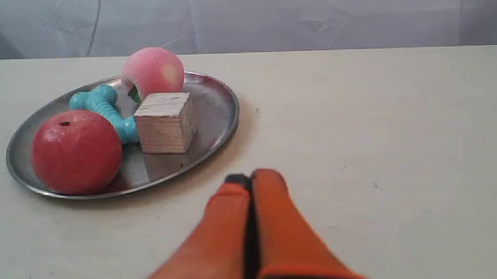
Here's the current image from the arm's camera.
- A tray lid slides in from the camera's right side. Which is hidden last: the red apple ball or the wooden cube located at (163, 121)?
A. the wooden cube
B. the red apple ball
- B.
- If the robot grabbed at the view's centre and missed the wooden cube located at (163, 121), which way should the next attempt move, left or right?
A. left
B. right
- A.
- If the two vertical halves of the frame changed places, would the red apple ball be found to the right of the centre line?
A. no
B. yes
- B.
